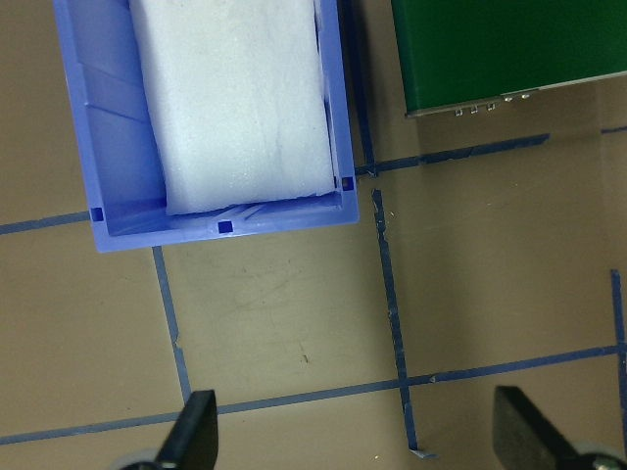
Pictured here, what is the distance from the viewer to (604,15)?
1.249ft

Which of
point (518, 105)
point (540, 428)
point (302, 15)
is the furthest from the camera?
point (518, 105)

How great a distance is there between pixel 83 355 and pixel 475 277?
438 mm

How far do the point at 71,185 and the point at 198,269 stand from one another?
160mm

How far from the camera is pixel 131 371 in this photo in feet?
1.658

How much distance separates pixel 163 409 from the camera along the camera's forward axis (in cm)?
51.1

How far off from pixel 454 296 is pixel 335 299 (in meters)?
0.127

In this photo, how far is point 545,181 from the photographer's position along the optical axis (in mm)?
471

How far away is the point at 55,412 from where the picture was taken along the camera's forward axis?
514 millimetres

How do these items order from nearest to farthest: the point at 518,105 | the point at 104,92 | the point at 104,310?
1. the point at 104,92
2. the point at 518,105
3. the point at 104,310

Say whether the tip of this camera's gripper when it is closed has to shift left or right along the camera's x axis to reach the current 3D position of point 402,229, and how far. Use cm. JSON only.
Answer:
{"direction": "right", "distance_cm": 7.8}

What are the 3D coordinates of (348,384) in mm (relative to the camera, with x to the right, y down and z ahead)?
(35, 164, 504)

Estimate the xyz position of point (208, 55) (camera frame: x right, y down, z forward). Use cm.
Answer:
(-10.2, -17.1, 42.9)

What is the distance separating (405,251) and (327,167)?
0.124m

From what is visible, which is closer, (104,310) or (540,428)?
(540,428)

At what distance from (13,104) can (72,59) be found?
0.642 ft

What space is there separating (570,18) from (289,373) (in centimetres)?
43.3

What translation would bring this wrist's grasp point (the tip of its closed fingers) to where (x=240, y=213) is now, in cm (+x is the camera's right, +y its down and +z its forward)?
(-7.6, -7.7, 22.1)

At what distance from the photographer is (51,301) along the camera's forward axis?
19.52 inches

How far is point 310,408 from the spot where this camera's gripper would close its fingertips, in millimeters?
374

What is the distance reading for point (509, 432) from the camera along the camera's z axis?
13.2 centimetres

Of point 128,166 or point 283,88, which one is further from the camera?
point 283,88

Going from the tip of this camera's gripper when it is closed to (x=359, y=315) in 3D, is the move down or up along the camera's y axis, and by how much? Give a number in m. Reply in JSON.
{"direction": "down", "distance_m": 0.028}

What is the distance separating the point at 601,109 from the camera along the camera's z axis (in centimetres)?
46.0

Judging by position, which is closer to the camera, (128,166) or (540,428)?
(540,428)

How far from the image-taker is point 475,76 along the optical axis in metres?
0.390

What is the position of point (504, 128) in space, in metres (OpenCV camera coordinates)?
(0.192, -0.110, 0.464)
